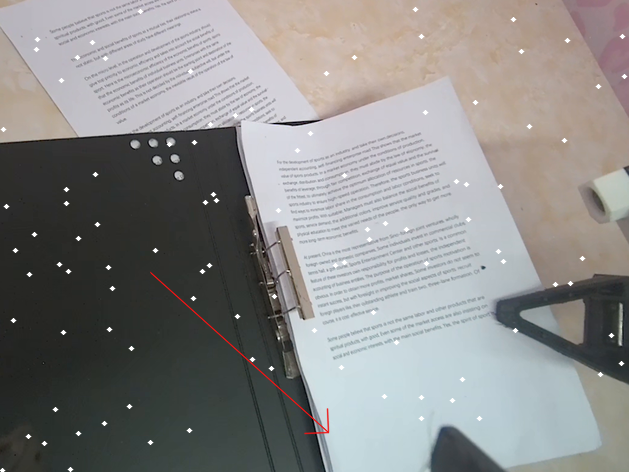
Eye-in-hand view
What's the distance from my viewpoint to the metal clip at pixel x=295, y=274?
Close to 31.0 cm.
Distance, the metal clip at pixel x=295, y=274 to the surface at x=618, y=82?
Approximately 72.6 cm.
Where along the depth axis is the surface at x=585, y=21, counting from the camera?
Roughly 78.8 cm from the viewpoint.
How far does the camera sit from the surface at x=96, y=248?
26.5 cm, roughly.
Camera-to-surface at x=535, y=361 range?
About 40.9 cm.
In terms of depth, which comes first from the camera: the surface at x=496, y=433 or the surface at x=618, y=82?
the surface at x=496, y=433
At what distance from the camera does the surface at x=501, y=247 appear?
41.0 cm or so.
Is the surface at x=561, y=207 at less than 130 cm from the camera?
Yes.
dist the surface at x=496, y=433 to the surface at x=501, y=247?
The distance is about 14.6 cm.
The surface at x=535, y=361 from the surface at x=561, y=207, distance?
Around 21.8 cm.
